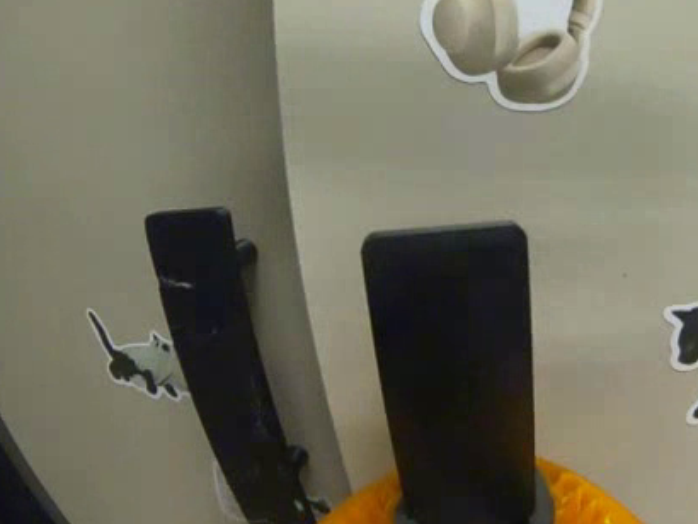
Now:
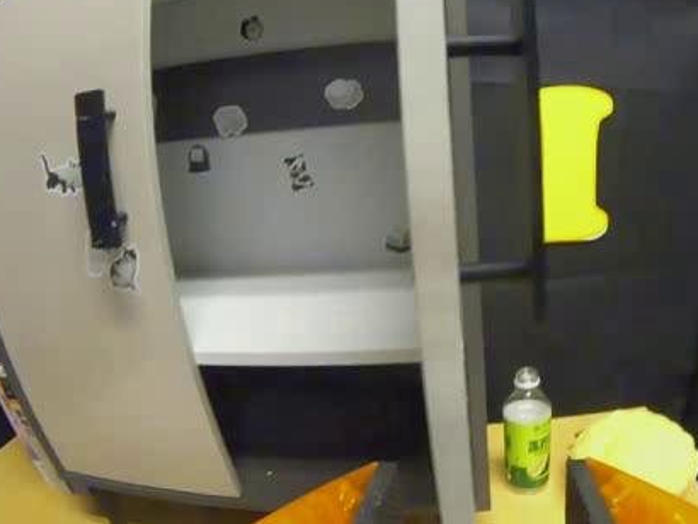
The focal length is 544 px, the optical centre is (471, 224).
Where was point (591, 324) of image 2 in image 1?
out of view
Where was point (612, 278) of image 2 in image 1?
out of view
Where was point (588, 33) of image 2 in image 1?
out of view
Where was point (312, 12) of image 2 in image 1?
out of view
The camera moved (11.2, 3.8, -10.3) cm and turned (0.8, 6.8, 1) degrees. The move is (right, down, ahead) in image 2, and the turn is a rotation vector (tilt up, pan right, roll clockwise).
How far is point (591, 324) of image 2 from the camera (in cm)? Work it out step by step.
Match in image 1: out of view, so can't triangulate
Estimated depth ≈ 87.6 cm
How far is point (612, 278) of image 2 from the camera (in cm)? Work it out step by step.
Match in image 1: out of view, so can't triangulate
Estimated depth ≈ 86.0 cm
